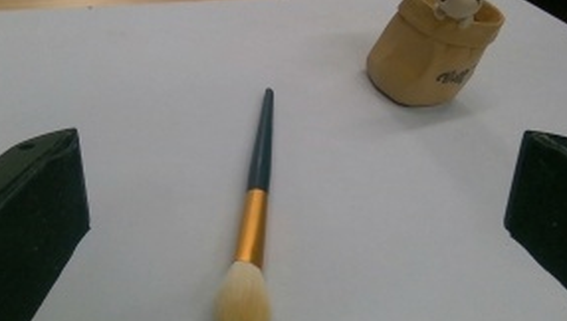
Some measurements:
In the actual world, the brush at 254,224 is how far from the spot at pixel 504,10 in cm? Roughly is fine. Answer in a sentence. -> In the real scene, the brush at 254,224 and the spot at pixel 504,10 are separated by 52 cm, point to point.
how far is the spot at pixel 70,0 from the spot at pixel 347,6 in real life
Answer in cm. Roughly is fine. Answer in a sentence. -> From the spot at pixel 347,6 to the spot at pixel 70,0 it is 28 cm.
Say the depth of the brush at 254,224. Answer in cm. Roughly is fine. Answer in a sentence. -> The camera is separated from the brush at 254,224 by 22 cm.
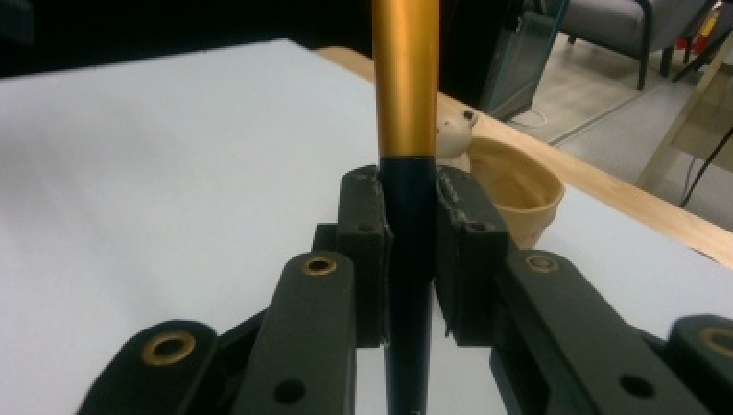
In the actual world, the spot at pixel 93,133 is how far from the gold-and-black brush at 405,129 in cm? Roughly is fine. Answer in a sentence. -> In the real scene, the spot at pixel 93,133 and the gold-and-black brush at 405,129 are separated by 37 cm, point to point.
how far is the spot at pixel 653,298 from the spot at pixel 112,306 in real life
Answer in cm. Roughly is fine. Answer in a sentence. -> From the spot at pixel 112,306 to the spot at pixel 653,298 it is 34 cm.
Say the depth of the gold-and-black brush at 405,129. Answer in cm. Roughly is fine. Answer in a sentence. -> The camera is separated from the gold-and-black brush at 405,129 by 8 cm.
